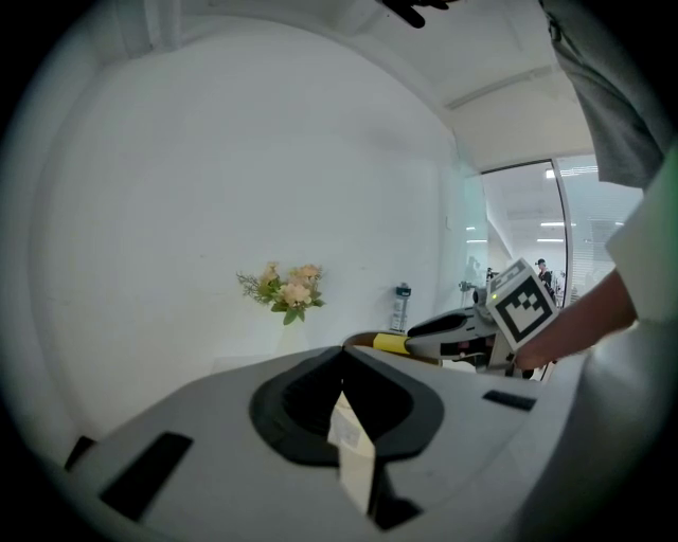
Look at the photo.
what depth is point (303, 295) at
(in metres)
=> 0.35 metres.
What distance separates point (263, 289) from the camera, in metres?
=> 0.33 metres.
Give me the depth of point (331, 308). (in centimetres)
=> 58 centimetres.
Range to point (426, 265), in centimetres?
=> 86 centimetres.
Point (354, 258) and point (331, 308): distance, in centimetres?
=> 21 centimetres.
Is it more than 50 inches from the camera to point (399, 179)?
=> No.
